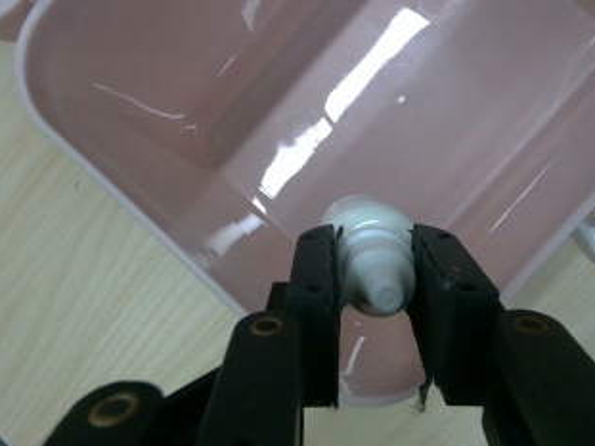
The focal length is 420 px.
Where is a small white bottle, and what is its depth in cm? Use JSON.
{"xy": [374, 261], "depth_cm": 9.3}
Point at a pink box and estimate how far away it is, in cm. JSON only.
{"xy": [471, 123], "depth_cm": 23.7}
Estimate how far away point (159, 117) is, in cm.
20.0
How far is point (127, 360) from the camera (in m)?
0.255
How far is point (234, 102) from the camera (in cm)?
24.5
